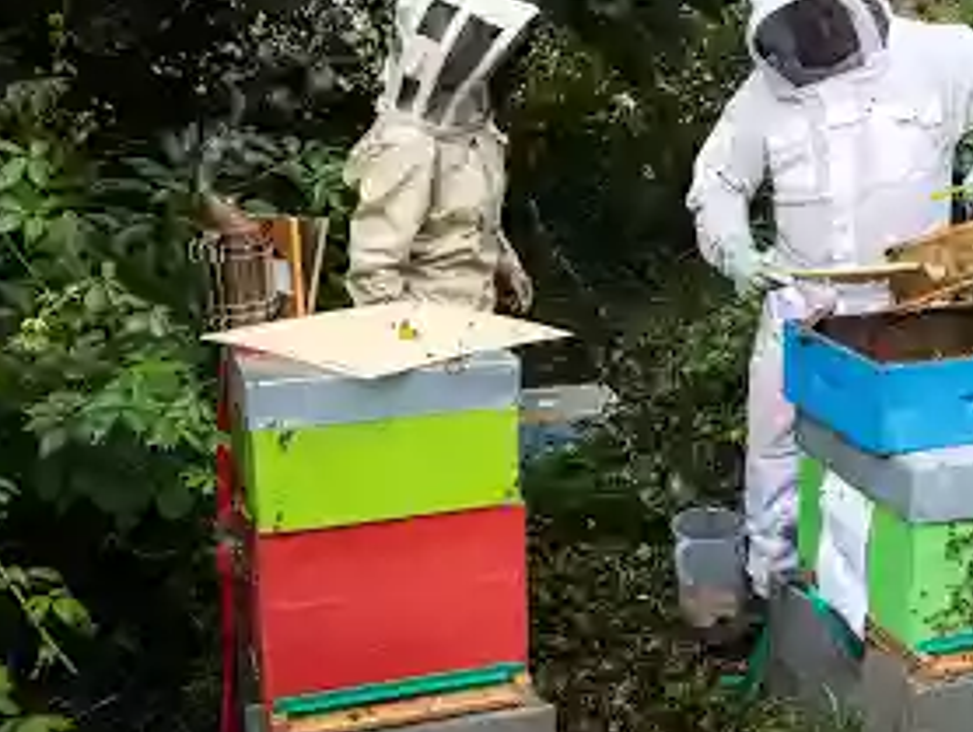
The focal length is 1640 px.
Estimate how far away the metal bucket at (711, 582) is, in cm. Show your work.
Edge pixels: (703, 506), (717, 644)
Actual span: about 37.9 cm
Apparent span = sqrt((717 - 703)^2 + (644 - 506)^2) = 139 px
Distance = focal length * actual span / apparent span = 1640 * 37.9 / 139 = 447.2 cm
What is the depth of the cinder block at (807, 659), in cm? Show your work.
Edge pixels: (809, 590), (809, 709)
Actual span: about 28.8 cm
Apparent span = 709 - 590 = 119 px
Distance = focal length * actual span / apparent span = 1640 * 28.8 / 119 = 396.9 cm
